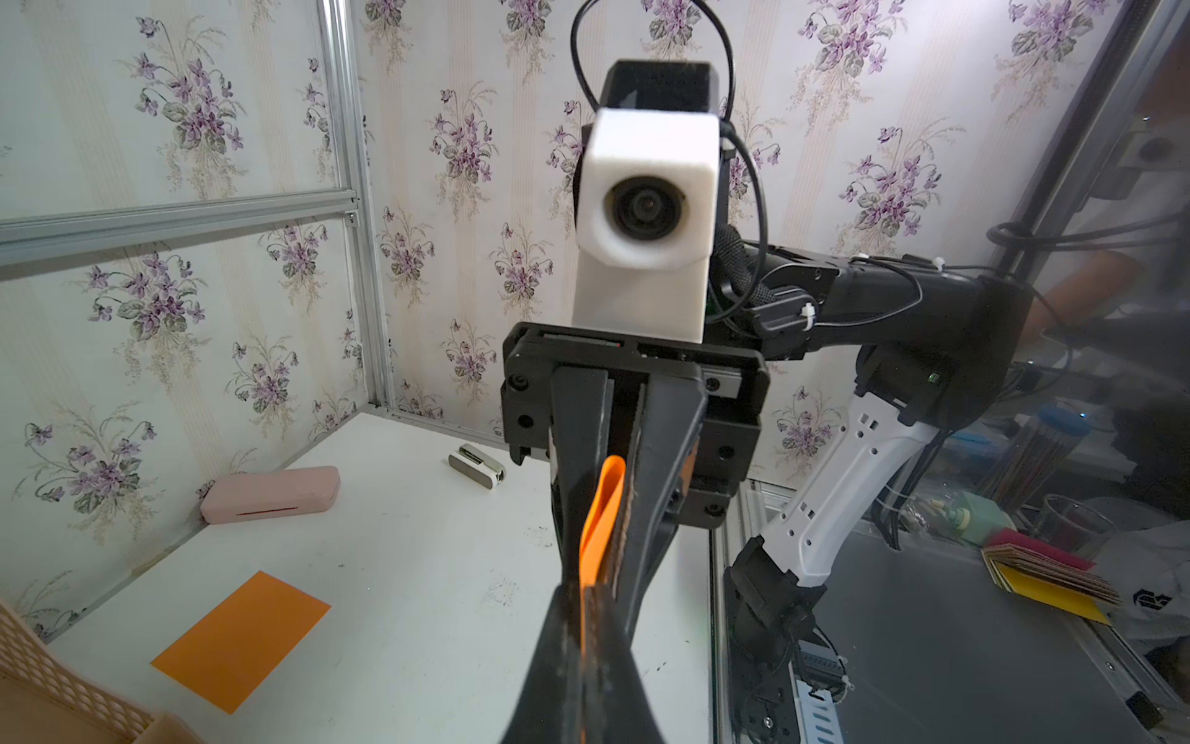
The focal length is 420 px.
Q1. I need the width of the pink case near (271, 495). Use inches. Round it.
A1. 3 in.

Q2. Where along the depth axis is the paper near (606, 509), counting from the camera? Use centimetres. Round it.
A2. 10 cm.

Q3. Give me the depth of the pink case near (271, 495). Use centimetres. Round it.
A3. 62 cm.

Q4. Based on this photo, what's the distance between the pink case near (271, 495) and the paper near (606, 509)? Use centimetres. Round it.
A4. 72 cm.

